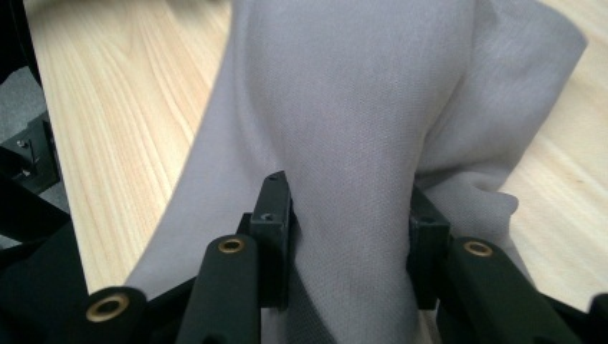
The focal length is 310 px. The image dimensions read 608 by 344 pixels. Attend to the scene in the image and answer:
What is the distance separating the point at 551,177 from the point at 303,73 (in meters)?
0.12

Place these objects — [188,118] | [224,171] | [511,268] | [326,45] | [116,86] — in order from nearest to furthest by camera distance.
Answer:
1. [511,268]
2. [326,45]
3. [224,171]
4. [188,118]
5. [116,86]

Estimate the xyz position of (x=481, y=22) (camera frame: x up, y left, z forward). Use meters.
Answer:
(0.057, -0.067, 0.117)

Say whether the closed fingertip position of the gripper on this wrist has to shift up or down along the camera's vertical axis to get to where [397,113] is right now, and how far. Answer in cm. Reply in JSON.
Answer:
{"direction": "up", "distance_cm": 2.1}

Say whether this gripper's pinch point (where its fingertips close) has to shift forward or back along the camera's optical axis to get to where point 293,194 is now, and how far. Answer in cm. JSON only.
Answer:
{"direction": "back", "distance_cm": 2.6}

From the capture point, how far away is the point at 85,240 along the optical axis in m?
0.17

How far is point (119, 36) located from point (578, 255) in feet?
1.00

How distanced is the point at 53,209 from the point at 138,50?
317mm

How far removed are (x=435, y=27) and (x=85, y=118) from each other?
22.1cm

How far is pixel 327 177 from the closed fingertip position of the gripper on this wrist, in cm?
3.4

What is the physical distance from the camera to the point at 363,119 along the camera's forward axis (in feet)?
0.26

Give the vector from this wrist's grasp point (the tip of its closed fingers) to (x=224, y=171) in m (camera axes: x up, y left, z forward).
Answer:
(0.007, 0.050, 0.049)

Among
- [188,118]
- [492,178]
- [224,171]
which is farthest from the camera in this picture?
[188,118]

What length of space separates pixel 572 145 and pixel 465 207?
0.258ft

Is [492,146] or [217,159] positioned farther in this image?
[217,159]

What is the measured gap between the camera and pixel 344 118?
0.08 meters

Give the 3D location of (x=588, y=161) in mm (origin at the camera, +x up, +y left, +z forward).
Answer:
(5, -125, 136)

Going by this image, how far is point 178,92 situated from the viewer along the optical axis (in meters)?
0.20

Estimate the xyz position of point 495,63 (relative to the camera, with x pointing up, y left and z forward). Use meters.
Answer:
(0.038, -0.067, 0.109)

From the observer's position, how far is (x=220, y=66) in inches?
7.73

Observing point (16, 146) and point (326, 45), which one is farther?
point (16, 146)

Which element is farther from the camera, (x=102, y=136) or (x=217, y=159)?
(x=102, y=136)

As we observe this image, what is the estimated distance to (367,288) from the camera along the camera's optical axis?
0.07m

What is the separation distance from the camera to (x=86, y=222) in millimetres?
175

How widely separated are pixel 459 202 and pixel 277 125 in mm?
68

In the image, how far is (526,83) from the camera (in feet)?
0.35

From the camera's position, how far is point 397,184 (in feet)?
0.25
